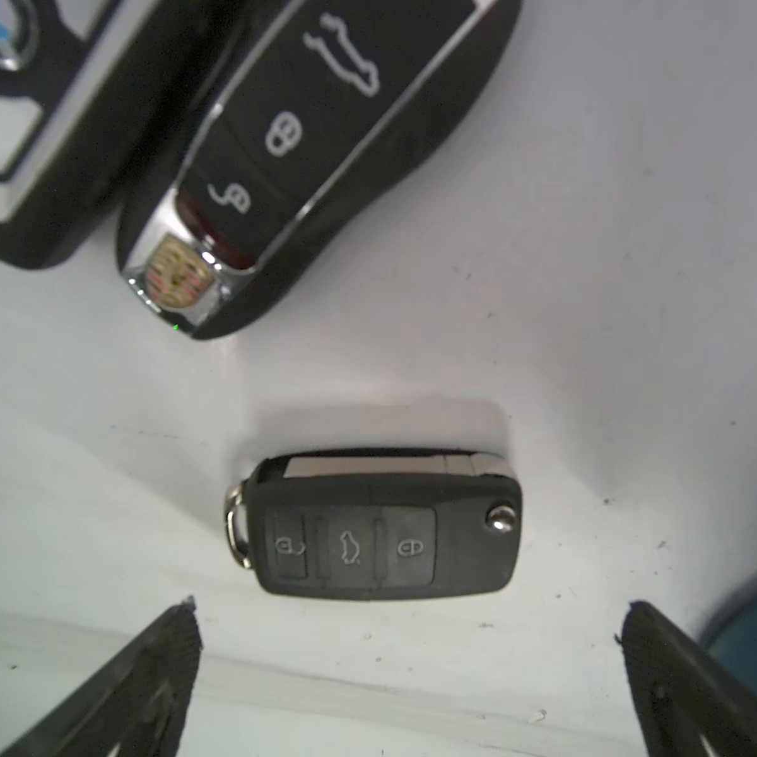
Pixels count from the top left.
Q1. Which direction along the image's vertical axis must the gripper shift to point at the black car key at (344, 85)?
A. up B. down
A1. A

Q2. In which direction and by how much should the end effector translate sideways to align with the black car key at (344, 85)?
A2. Left 0.7 cm.

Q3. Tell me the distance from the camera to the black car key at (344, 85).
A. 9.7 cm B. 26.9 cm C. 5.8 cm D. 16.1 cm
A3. C

